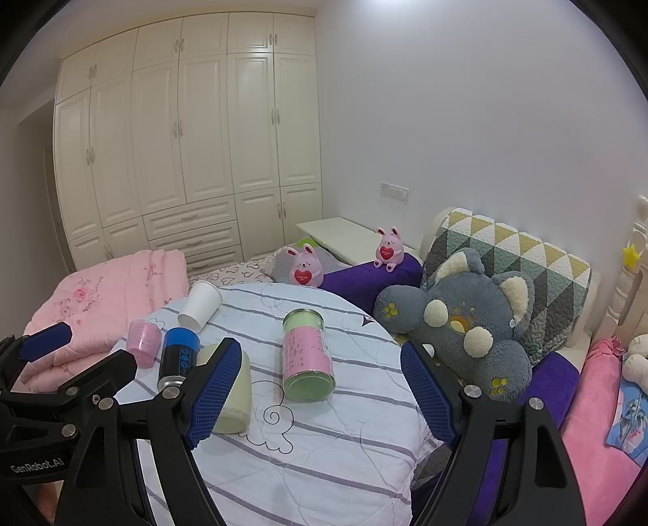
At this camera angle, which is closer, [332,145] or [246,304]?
[246,304]

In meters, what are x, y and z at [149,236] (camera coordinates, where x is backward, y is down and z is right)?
(-1.665, -0.335, -1.375)

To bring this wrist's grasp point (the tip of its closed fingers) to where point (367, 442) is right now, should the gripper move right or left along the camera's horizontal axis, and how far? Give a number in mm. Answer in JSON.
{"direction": "right", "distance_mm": 55}

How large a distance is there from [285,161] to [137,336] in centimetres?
195.0

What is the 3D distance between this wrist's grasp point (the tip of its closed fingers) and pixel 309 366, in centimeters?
17.2

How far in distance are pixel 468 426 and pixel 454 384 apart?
0.021 meters

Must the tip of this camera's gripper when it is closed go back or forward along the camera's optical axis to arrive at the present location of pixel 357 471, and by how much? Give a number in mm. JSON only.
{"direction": "forward", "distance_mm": 82}

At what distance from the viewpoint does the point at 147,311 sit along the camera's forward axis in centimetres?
81.1

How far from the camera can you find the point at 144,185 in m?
1.498

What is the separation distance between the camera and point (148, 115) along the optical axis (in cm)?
126.7

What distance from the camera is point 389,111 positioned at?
3.888 ft

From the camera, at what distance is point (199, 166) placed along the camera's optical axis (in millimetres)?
1655

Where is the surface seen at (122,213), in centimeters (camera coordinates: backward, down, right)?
(-148.3, -50.6, -156.8)

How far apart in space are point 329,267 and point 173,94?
1792 mm

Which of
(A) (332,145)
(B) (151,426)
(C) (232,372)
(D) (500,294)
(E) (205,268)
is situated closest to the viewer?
(B) (151,426)

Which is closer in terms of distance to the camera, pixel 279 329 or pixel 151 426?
pixel 151 426

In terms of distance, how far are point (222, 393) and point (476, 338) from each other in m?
0.725

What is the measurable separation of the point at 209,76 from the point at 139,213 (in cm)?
122.9

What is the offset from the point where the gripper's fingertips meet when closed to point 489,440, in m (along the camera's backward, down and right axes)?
(0.080, 0.012, 0.050)

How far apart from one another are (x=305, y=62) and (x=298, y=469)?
2.507 metres

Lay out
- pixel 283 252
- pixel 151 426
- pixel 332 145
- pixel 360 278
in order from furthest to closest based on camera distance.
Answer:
1. pixel 332 145
2. pixel 283 252
3. pixel 360 278
4. pixel 151 426

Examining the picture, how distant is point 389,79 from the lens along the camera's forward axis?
1075 millimetres

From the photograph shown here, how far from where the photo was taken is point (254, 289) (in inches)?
22.44

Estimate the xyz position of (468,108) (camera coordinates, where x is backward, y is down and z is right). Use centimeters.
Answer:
(-75.9, -74.1, 65.2)

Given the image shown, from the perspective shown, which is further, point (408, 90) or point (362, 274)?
point (408, 90)

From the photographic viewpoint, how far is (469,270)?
2.356 ft

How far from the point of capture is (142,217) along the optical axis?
1.586 metres
